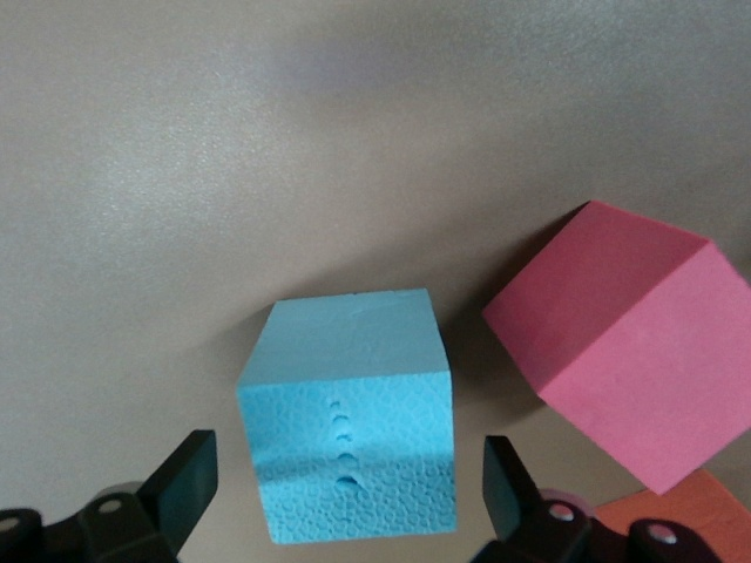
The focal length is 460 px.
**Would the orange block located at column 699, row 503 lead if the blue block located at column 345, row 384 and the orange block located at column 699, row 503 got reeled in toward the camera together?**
no

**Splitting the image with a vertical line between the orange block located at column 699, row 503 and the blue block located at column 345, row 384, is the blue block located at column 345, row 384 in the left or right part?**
left

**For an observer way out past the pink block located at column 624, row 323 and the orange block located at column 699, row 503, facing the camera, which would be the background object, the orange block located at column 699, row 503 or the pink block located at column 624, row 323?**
the pink block

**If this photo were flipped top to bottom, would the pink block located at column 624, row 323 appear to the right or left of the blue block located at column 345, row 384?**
right

